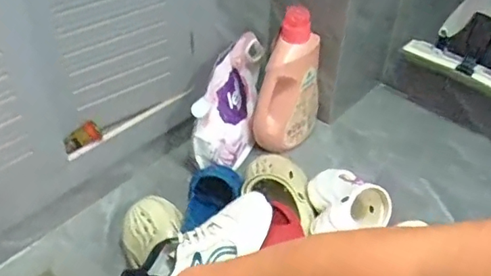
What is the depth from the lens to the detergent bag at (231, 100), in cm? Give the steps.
Edge pixels: (250, 31), (233, 169)
Physical size across the view ~ 30.4 cm
Size in the image = sqrt((250 - 233)**2 + (169 - 31)**2) = 139 px
Focal length ~ 520 px
Depth = focal length * physical size / size in the image = 520 * 30.4 / 139 = 113.7 cm
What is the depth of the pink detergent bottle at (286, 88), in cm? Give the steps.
Edge pixels: (306, 8), (270, 152)
Physical size across the view ~ 32.1 cm
Size in the image = sqrt((306 - 270)**2 + (152 - 8)**2) = 148 px
Depth = focal length * physical size / size in the image = 520 * 32.1 / 148 = 112.8 cm
